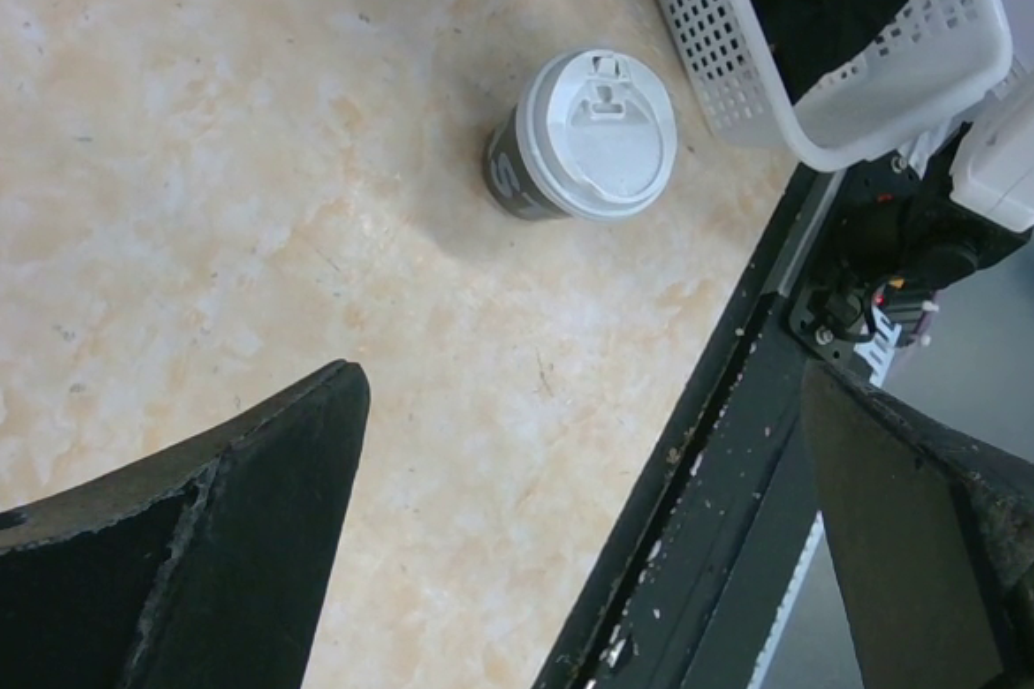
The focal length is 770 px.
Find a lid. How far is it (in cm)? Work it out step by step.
Location: (603, 135)
Edge pixels: (591, 50), (611, 218)
Size in the image = √((611 − 591)² + (218 − 50)²) = 169 px
True size ≈ 8.4 cm
Distance = focal length × true size ÷ size in the image = 770 × 8.4 ÷ 169 = 38.3 cm
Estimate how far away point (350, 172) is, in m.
0.42
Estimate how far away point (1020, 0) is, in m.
0.71
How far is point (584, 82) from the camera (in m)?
0.38
